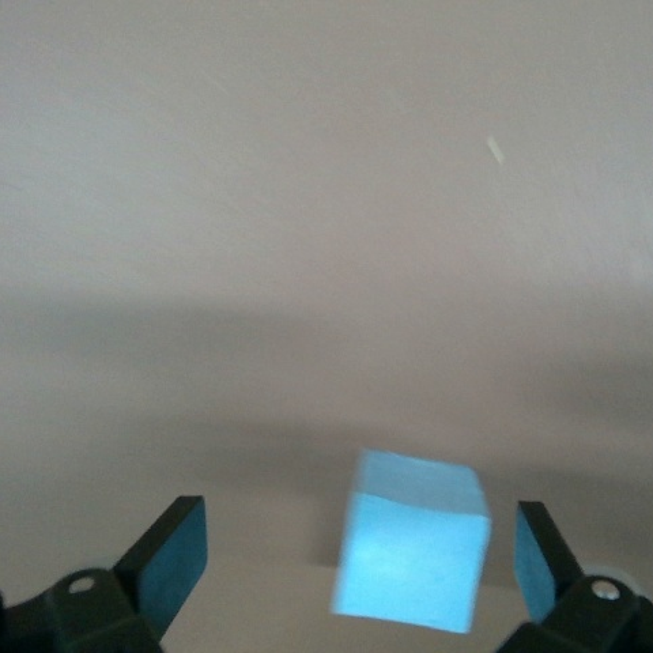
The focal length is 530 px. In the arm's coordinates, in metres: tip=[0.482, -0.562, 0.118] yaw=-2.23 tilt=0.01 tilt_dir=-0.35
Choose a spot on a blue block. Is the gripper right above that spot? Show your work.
Blue block: pixel (411, 558)
Where the gripper would land: (368, 489)
Offset right in the picture: about 0.015 m
Offset up in the picture: about -0.025 m
Picture right, in the arm's axes = (cos(yaw), sin(yaw)) = (cos(-2.23), sin(-2.23)) = (-0.612, -0.790)
Picture up, in the arm's axes = (-sin(yaw), cos(yaw)) = (0.790, -0.612)
Move = offset right * picture right + offset up * picture up = 0.015 * (-0.612, -0.790) + (-0.025) * (0.790, -0.612) = (-0.029, 0.003) m
Target = tip + move = (0.482, -0.562) + (-0.029, 0.003) = (0.453, -0.559) m
Length of the move = sqrt((-0.029)^2 + 0.003^2) = 0.029 m
Lined up (within 0.02 m)? 0.029 >= 0.02, so no
